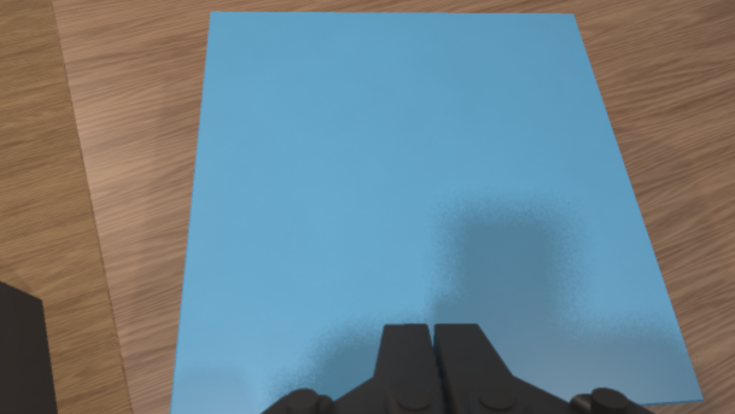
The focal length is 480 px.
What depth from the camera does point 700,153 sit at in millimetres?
332

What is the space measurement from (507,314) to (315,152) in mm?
110

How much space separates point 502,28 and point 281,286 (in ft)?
0.607

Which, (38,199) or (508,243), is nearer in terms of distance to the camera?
(508,243)

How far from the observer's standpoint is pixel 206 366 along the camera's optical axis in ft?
0.592

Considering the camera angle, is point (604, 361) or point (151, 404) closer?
point (604, 361)

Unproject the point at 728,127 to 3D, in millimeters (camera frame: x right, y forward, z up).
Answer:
(260, 344, 57)

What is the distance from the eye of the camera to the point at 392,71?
0.809 feet

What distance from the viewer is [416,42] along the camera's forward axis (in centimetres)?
25.6

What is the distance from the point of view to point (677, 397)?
0.187 metres

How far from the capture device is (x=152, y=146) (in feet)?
1.004

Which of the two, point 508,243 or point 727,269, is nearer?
point 508,243

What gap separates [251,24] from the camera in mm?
254

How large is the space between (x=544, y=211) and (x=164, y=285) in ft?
0.674

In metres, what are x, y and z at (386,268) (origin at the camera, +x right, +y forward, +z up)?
(0.008, 0.201, -0.026)

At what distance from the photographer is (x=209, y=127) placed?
8.86 inches

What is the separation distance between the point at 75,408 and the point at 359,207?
0.895 m
